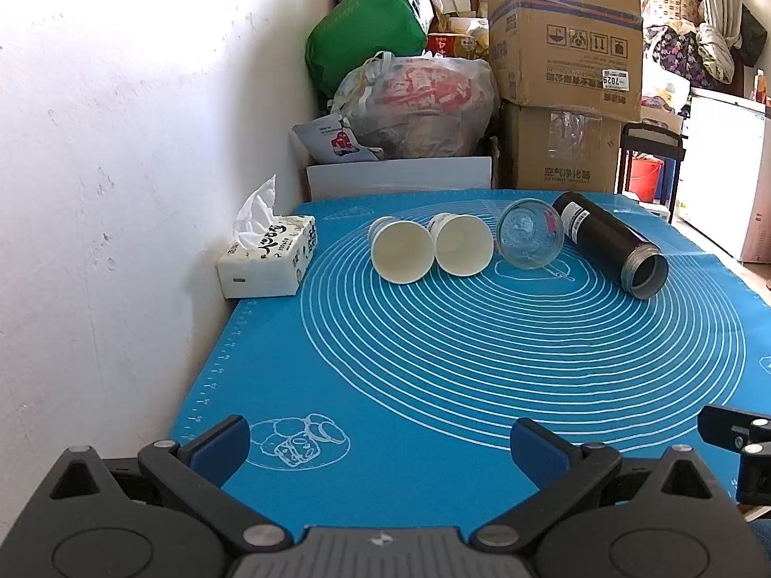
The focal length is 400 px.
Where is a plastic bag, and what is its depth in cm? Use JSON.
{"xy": [425, 107], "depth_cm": 70.4}
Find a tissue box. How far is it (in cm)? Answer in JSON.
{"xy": [274, 267], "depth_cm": 41.0}
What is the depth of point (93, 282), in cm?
22.0
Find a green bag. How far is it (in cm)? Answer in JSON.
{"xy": [392, 15], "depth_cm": 65.8}
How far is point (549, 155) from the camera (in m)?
0.729
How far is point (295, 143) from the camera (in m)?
0.719
